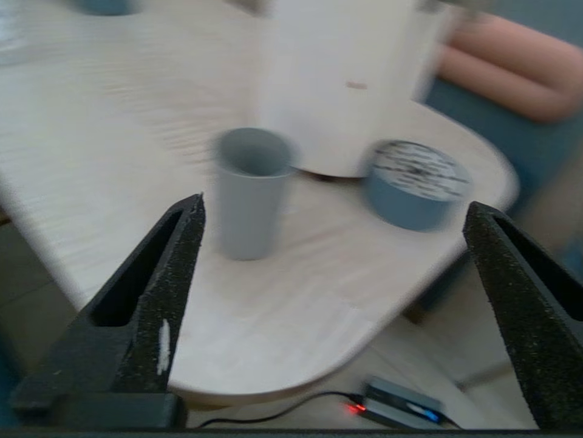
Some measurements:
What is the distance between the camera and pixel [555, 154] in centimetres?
101.4
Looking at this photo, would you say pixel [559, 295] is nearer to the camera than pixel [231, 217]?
Yes
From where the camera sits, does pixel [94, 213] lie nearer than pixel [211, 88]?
Yes
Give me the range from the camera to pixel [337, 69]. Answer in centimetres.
43.2
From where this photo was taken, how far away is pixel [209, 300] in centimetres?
37.8
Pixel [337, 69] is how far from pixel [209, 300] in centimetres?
27.8
